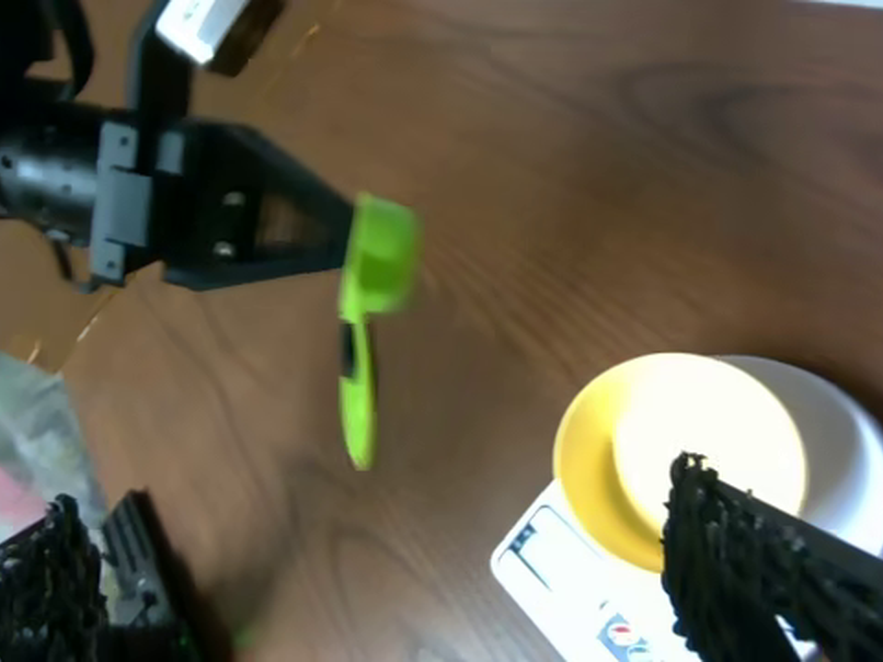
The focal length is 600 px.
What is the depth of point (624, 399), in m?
0.359
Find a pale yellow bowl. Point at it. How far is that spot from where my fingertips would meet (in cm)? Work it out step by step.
Where the fingertips would meet: at (359, 547), depth ≈ 9.5 cm
Pale yellow bowl: at (674, 403), depth ≈ 35.1 cm
Forward = object depth - fingertip depth = 35.1 - 9.5 = 25.6 cm
Right of the fingertips ≈ 18.5 cm
Down from the fingertips ≈ 1.0 cm
Total distance = sqrt(forward^2 + right^2 + down^2) = sqrt(25.6^2 + 18.5^2 + 1.0^2) = 31.6 cm
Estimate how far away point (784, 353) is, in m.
0.370
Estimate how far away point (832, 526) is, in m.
0.295
